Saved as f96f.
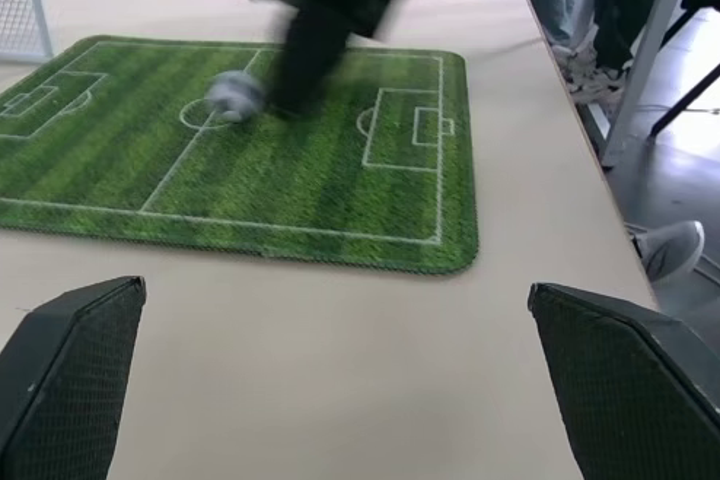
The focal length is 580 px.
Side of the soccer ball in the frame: left.
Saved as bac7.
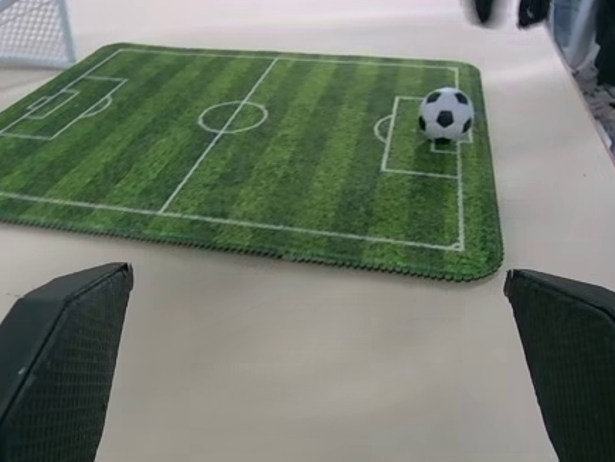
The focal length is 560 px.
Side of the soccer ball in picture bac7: right.
